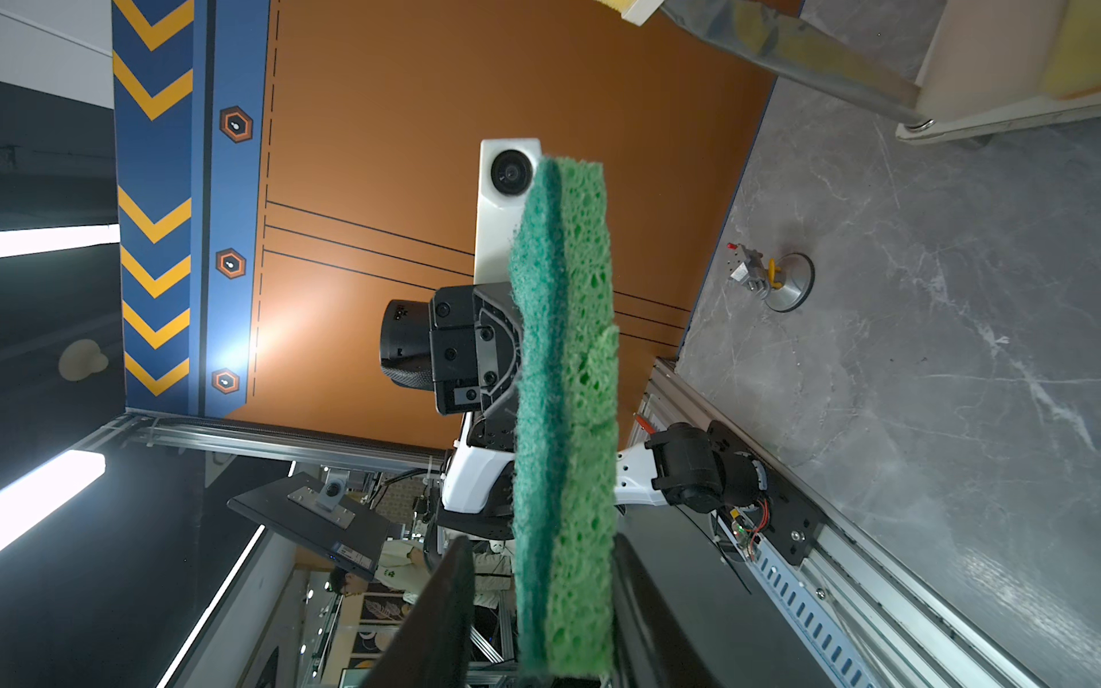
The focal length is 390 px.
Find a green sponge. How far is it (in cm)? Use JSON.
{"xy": [559, 264], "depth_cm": 9.5}
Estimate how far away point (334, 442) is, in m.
0.719
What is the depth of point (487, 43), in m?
0.593
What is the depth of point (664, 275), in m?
0.748
